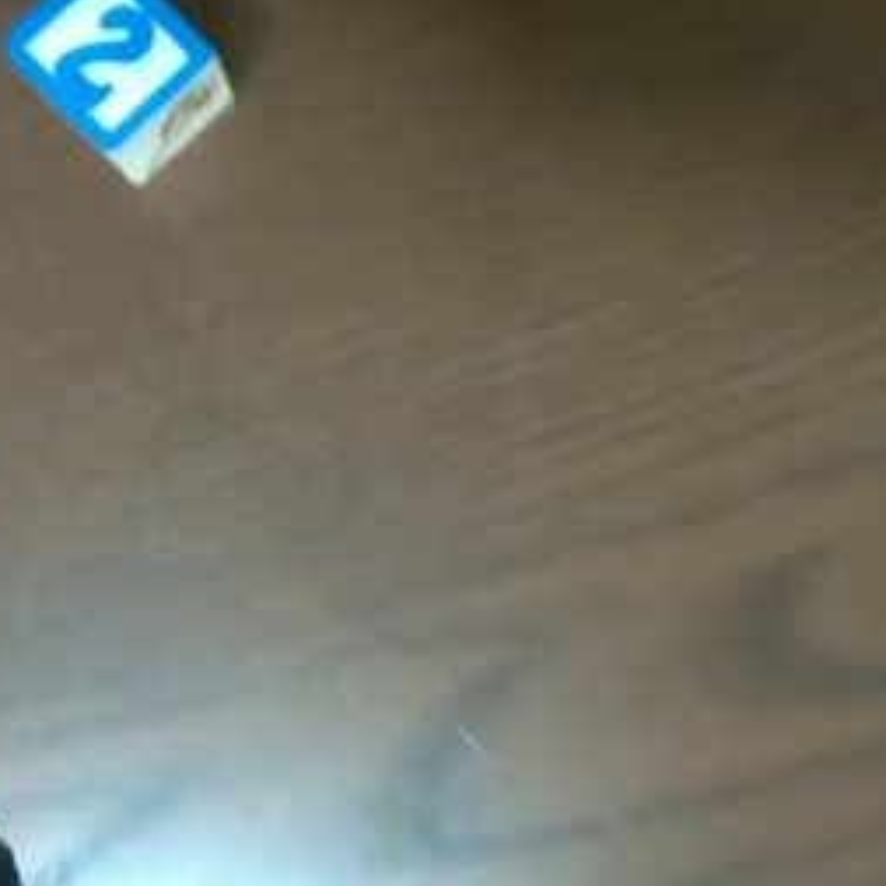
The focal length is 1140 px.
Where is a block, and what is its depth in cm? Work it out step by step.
Location: (124, 68)
Endpoints: (68, 120), (177, 11)
Size in pixels = sqrt((177 - 68)^2 + (120 - 11)^2) = 154 px
Real size: about 3.0 cm
Distance from the camera = focal length * real size / size in pixels = 1140 * 3.0 / 154 = 22.2 cm
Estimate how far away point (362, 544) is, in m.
0.264
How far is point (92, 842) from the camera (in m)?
0.259
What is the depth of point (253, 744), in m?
0.263
